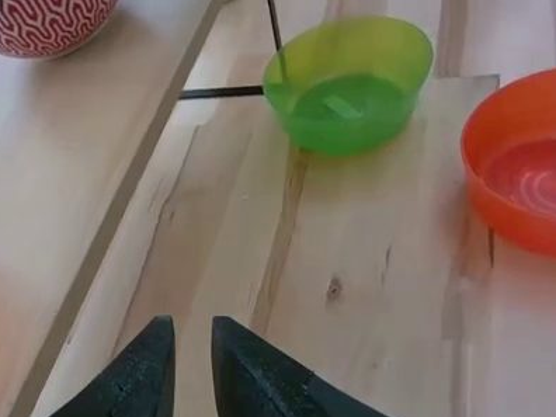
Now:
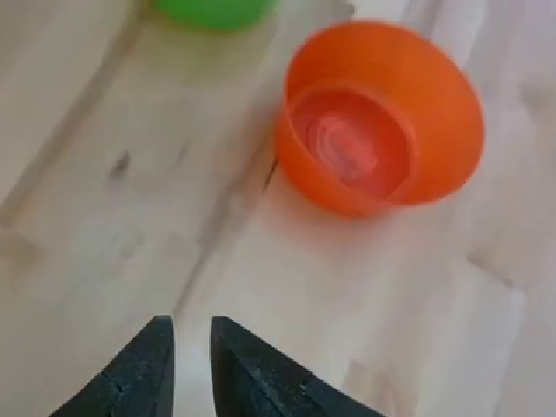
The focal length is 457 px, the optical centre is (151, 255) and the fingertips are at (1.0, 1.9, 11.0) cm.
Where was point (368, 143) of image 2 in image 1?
out of view
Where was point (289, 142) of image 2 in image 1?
[496, 209]
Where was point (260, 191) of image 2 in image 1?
[489, 267]
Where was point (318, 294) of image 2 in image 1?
out of view
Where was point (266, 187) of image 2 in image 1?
[493, 261]
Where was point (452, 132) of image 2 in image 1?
out of view
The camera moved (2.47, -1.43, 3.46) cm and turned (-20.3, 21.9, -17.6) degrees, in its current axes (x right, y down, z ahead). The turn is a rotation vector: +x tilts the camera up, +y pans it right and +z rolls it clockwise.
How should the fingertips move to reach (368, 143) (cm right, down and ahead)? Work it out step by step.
Match in image 1: out of view, so can't triangulate
Depth by eye ~ 29.6 cm
Right of the camera ~ 14.2 cm
Down from the camera ~ -7.3 cm
Offset = (right, down, depth) - fingertips = (14.2, -7.3, 29.6) - (1.0, 1.9, 11.0) = (13.2, -9.2, 18.6) cm
Between the fingers? no
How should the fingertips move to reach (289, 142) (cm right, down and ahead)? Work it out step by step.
Match in image 1: (496, 209)
Lens distortion: small, but the parallax is too slight for a reliable depth
Depth by eye ~ 25.5 cm
Right of the camera = (x - centre x) * depth / focal length = (289 - 151) * 25.5 / 457 = 7.7 cm
Down from the camera = (y - centre y) * depth / focal length = (142 - 255) * 25.5 / 457 = -6.3 cm
Offset = (right, down, depth) - fingertips = (7.7, -6.3, 25.5) - (1.0, 1.9, 11.0) = (6.7, -8.2, 14.5) cm
Between the fingers? no
